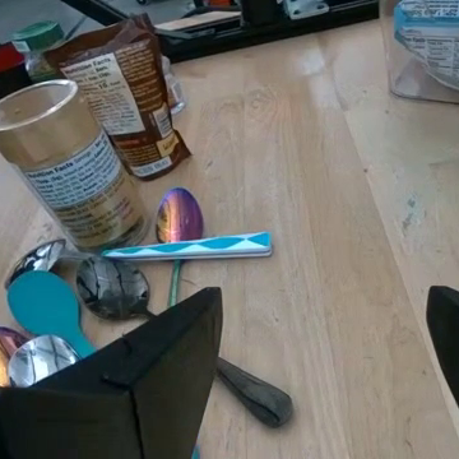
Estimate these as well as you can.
Q1. How much do I need to move up or down, in my own frame, to center the gripper on the tall cardboard-sided seasoning can?
A1. up: 0.009 meters

Q2. How far do I shift left or right to line up with the tall cardboard-sided seasoning can?
A2. left: 0.141 meters

Q3. The brown foil pouch, relative to the gripper: left side or right side?
A3. left

Q4. Before grasping, in my camera's picture, do I need to go up or down to point straight at the brown foil pouch?
A4. up

Q5. how much further forward from the jaw tips to the tall cardboard-sided seasoning can
A5. 0.147 meters

